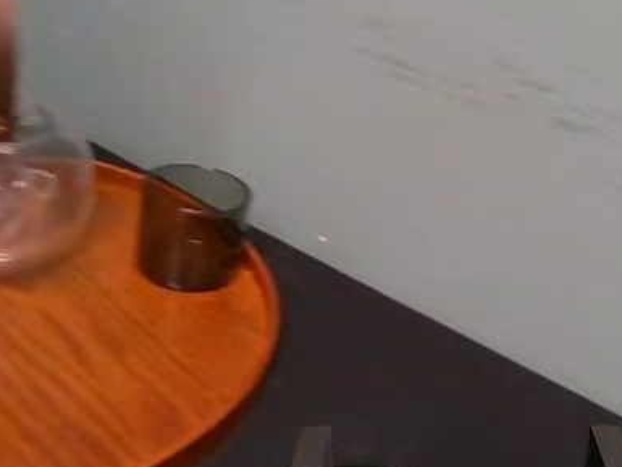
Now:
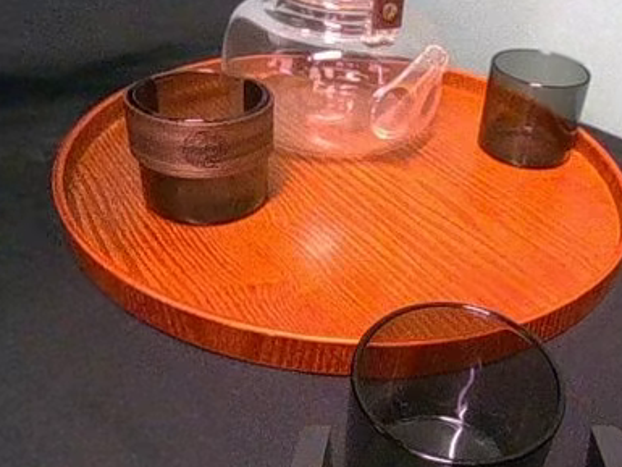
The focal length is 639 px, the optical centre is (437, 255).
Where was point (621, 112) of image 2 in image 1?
[306, 227]
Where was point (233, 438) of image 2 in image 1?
out of view
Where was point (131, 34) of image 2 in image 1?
out of view
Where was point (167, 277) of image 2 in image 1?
out of view
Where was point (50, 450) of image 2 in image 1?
out of view
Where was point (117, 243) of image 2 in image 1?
out of view
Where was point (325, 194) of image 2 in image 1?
out of view
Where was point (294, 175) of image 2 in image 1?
out of view
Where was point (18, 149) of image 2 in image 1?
out of view
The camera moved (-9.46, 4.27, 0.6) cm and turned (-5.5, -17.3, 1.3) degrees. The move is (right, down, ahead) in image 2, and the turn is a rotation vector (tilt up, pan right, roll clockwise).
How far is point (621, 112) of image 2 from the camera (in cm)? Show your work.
Same point in image 1: (306, 227)
Lens distortion: small
Without the rotation = (306, 227) rotated by (5.5, 17.3, -1.3) degrees = (499, 166)
Shift in x = 499 - 621 = -122 px
Pixels from centre = 499 - 437 = 62 px
Depth = (focal length · move right - pixels from centre · move ahead) / shift = (639 · (-9.46) - 62 · 0.6) / (-122) = (-6044.94 - 37.2) / (-122) = -6082.14 / (-122) = 49.9 cm
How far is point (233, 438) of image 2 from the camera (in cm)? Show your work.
Same point in image 1: out of view, so can't triangulate
Depth by eye ≈ 23.1 cm
